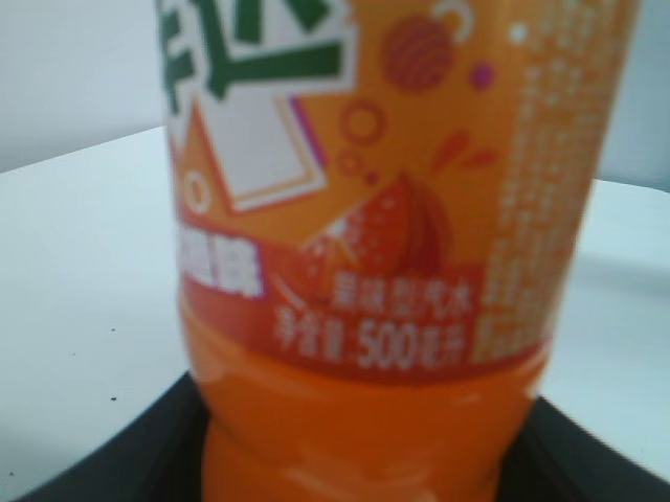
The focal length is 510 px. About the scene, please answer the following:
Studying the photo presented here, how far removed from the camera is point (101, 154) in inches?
20.68

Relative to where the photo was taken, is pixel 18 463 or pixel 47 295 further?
pixel 47 295

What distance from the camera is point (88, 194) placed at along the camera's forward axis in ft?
1.437

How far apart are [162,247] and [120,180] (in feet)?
0.438

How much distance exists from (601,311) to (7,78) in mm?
573

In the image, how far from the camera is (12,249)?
34.7 cm

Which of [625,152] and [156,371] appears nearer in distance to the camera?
[156,371]

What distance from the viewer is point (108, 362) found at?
0.864 feet

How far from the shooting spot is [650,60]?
49.1cm

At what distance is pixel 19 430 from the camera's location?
22.0 centimetres

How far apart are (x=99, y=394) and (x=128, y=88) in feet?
1.609

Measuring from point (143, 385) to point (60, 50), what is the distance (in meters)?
0.455

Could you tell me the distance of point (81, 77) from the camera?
584 millimetres

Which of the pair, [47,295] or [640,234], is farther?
[640,234]

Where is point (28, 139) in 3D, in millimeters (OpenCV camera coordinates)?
(-334, -105, 559)

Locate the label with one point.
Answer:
[365,177]

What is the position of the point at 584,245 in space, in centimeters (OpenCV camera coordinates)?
(19.5, 0.7, 41.0)

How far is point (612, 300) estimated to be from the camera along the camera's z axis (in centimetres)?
34.3
